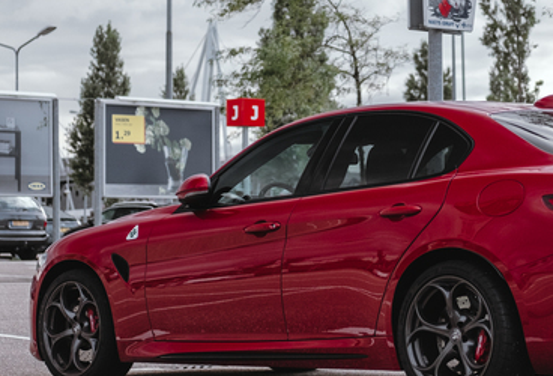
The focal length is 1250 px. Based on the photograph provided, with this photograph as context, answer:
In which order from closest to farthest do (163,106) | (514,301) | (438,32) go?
(514,301)
(438,32)
(163,106)

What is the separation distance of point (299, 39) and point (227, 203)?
80.5 ft

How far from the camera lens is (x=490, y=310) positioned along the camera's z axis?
544 centimetres

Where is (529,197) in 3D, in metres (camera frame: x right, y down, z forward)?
(1.10, 0.04, 5.40)

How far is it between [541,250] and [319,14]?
26424 millimetres

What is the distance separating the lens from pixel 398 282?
5.80 meters

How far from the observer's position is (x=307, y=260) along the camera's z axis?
20.3 ft

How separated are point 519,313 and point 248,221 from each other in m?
1.69

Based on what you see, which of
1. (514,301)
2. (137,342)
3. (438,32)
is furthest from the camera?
(438,32)

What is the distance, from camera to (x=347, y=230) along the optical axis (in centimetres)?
603

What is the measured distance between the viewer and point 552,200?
533 cm

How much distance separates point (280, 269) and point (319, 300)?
0.98 feet

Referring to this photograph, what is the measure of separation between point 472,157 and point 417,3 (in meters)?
6.74

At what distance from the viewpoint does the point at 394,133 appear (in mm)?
6252

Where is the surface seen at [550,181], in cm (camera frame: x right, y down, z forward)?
(119, -3, 536)

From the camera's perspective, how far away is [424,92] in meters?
75.8

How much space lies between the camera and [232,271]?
6552 millimetres

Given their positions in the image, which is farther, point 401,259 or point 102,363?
point 102,363

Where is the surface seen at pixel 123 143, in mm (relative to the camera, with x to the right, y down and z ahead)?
(-2460, -717, 20451)

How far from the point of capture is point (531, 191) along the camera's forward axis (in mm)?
5407

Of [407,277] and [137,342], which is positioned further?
[137,342]

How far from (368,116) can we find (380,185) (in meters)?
0.53

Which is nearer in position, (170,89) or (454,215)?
(454,215)
